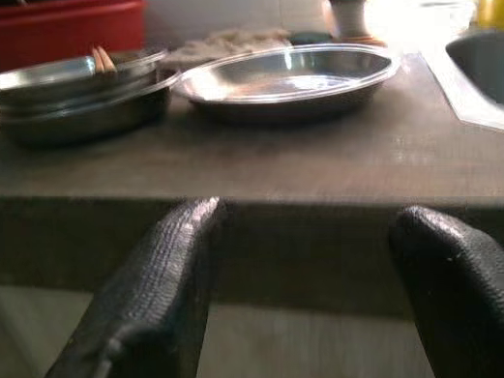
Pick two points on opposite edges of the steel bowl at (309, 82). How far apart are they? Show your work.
Actual size ≈ 14.6 cm
Endpoints: (188, 99), (396, 70)
Size in pixels = √((396 − 188)² + (99 − 70)²) = 210 px
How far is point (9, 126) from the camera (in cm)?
28.0
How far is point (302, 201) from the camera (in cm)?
19.2
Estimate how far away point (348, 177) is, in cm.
20.8
